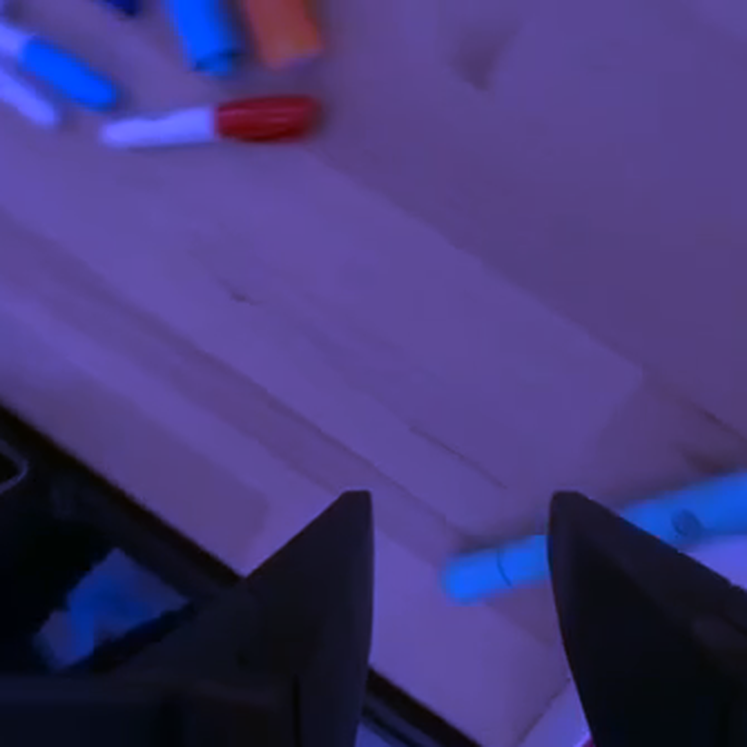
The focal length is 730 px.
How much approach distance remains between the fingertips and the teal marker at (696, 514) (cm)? 11.3cm
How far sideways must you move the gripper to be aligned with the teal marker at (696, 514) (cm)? right: 8.3cm
